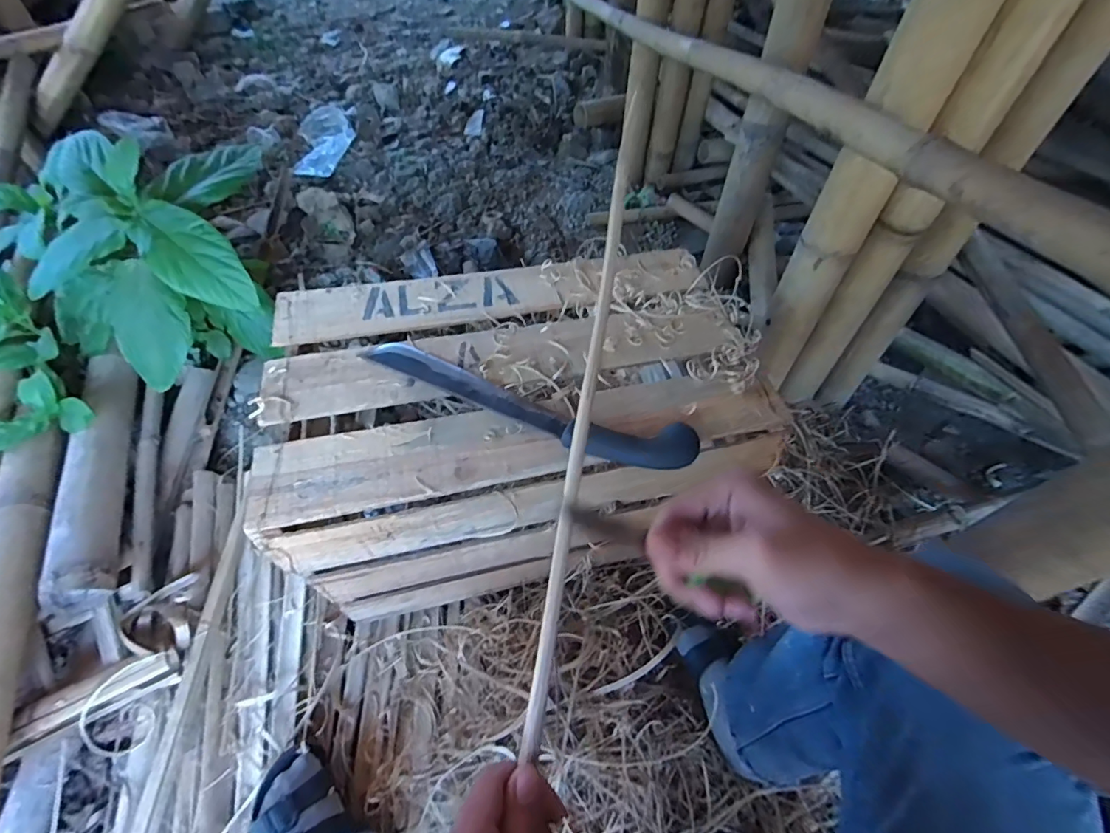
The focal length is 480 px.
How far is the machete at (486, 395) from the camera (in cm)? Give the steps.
Edge pixels: (359, 352), (700, 451)
Actual size: about 39.6 cm
Size in pixels = sqrt((700 - 359)^2 + (451 - 352)^2) = 355 px
Distance = focal length * actual size / size in pixels = 480 * 39.6 / 355 = 53.5 cm
